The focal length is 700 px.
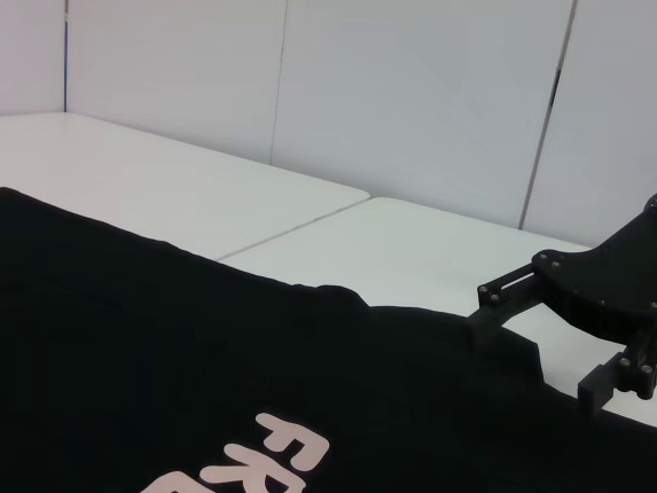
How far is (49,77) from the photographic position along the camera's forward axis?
3.390 ft

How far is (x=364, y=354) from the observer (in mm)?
465

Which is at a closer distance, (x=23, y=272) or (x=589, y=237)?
(x=23, y=272)

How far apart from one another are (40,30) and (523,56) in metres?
0.664

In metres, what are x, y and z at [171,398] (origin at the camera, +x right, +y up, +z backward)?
(-0.089, -0.087, -0.399)

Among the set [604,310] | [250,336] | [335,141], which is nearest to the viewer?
[604,310]

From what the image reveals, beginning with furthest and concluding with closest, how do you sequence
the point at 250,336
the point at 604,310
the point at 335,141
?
the point at 335,141, the point at 250,336, the point at 604,310

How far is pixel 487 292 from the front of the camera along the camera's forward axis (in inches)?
16.08

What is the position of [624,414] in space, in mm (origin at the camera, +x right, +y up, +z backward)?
(190, -108, -450)

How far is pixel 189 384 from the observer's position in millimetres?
413

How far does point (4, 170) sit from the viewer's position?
785 millimetres

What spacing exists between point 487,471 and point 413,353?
0.391ft

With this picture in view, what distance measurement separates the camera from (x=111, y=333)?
1.525 feet

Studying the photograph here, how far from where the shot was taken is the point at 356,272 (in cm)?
63.0

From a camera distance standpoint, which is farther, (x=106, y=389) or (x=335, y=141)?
(x=335, y=141)

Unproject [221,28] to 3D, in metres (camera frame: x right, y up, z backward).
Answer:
(-0.141, 0.289, -0.931)

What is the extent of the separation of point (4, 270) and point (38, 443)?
8.89 inches

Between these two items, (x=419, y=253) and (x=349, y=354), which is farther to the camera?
(x=419, y=253)

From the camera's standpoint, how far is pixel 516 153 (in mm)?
803

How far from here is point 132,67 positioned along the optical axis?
1010 mm

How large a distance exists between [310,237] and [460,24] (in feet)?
1.013

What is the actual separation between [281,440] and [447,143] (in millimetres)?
545

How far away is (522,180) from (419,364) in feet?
1.363
